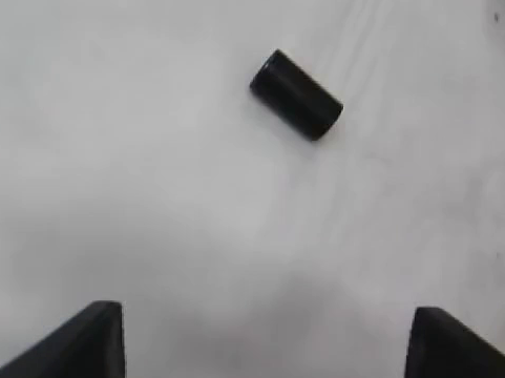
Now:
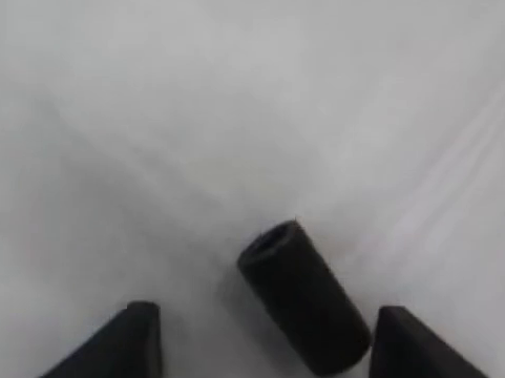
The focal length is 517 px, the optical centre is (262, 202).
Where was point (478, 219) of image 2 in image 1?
[368, 51]
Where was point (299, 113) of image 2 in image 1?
[245, 11]
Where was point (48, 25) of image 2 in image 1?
out of view
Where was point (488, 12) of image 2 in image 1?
out of view
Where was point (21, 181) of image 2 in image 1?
[105, 78]
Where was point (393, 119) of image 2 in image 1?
[299, 3]
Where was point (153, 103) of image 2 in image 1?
[163, 22]
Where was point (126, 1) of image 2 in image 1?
out of view
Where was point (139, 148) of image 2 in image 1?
[163, 48]
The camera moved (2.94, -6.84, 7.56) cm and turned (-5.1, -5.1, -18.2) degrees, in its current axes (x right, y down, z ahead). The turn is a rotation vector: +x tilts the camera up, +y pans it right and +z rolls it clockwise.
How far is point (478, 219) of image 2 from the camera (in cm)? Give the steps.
In image 1: (368, 51)
Lens distortion: small
Corrected for the turn = (368, 51) rotated by (5.1, 5.1, 18.2) degrees = (472, 47)
Parallax in y = 47 − 219 = -172 px
Pixels from centre = 47 − 202 = -155 px
Depth = (focal length × move down − pixels from centre × move ahead) / parallax = (517 × (-6.84) − (-155) × 7.56) / (-172) = (-3536.28 − (-1171.8)) / (-172) = -2364.48 / (-172) = 13.7 cm
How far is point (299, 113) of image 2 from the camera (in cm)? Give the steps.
In image 1: (245, 11)
Lens distortion: small
Corrected for the turn = (245, 11) rotated by (5.1, 5.1, 18.2) degrees = (361, -32)
Parallax in y = -32 − 113 = -145 px
Pixels from centre = -32 − 202 = -234 px
Depth = (focal length × move down − pixels from centre × move ahead) / parallax = (517 × (-6.84) − (-234) × 7.56) / (-145) = (-3536.28 − (-1769.04)) / (-145) = -1767.24 / (-145) = 12.2 cm
